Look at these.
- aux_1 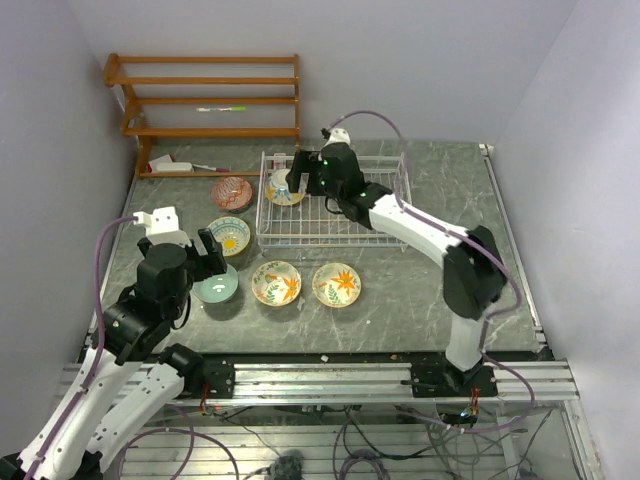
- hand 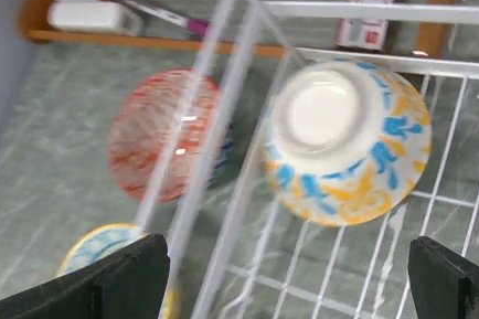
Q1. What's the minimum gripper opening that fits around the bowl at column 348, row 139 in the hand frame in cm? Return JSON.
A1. {"value_cm": 11}

